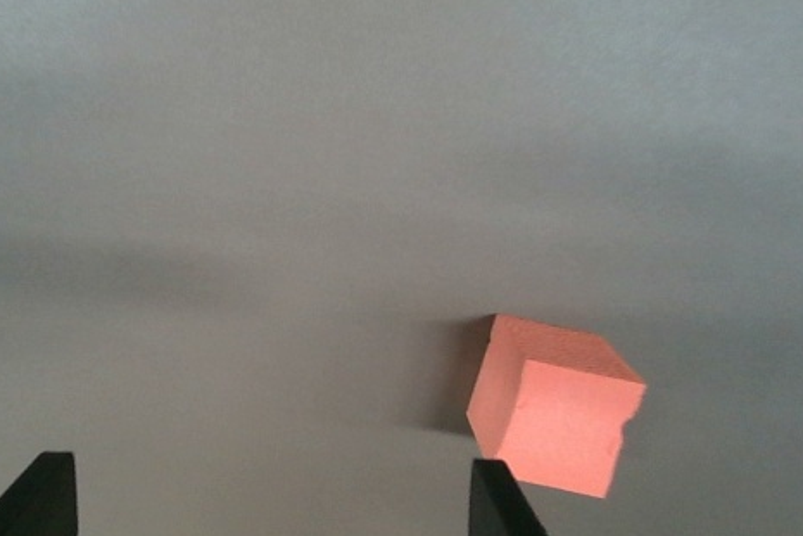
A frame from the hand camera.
Measured across, the orange block comes to 7.4 centimeters.
The distance between the lens and the orange block is 30.9 centimeters.
